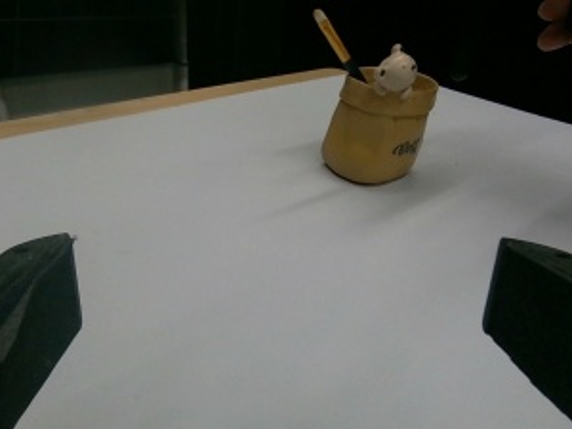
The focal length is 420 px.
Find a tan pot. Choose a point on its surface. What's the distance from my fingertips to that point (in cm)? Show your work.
Where the fingertips would meet: pixel (276, 256), depth ≈ 11.4 cm
Tan pot: pixel (372, 138), depth ≈ 31.9 cm
Forward = object depth - fingertip depth = 31.9 - 11.4 = 20.5 cm
Right of the fingertips ≈ 9.2 cm
Down from the fingertips ≈ -7.8 cm
Straight-line distance = sqrt(forward^2 + right^2 + down^2) = sqrt(20.5^2 + 9.2^2 + (-7.8)^2) = 23.8 cm
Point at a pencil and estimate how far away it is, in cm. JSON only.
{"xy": [323, 21], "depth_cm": 29.9}
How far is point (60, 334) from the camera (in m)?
0.076
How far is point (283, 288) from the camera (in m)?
0.237
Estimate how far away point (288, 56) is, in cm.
162.1
